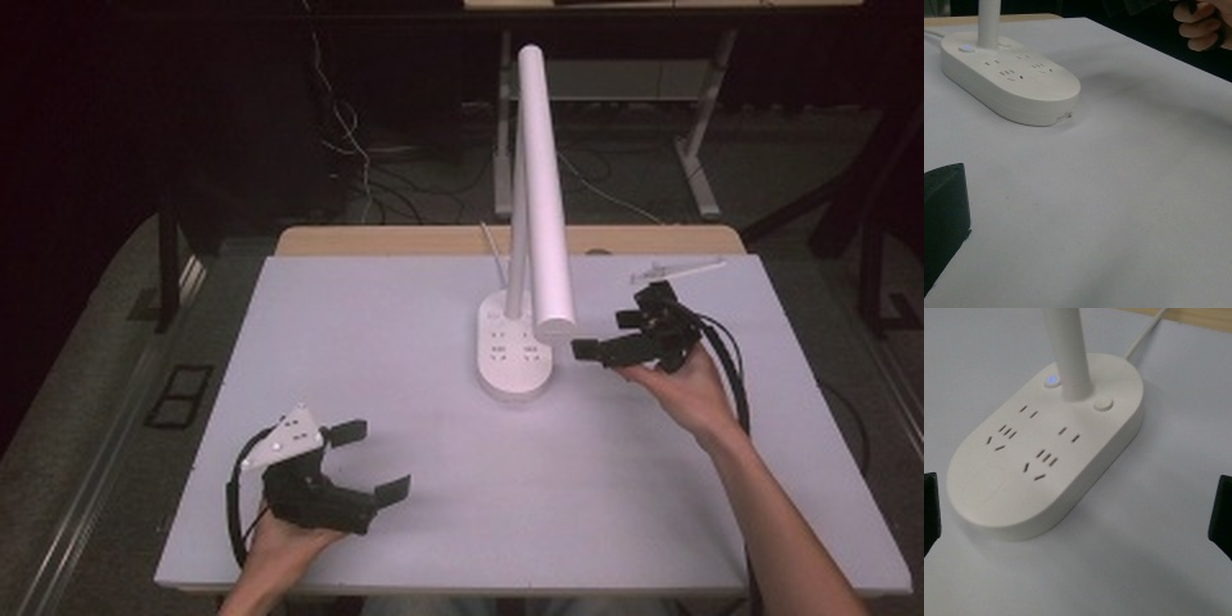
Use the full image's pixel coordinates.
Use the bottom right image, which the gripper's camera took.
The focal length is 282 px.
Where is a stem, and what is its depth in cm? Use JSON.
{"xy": [1066, 347], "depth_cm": 18.2}
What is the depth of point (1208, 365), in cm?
24.5
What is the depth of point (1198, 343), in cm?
26.1
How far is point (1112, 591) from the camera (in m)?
0.17
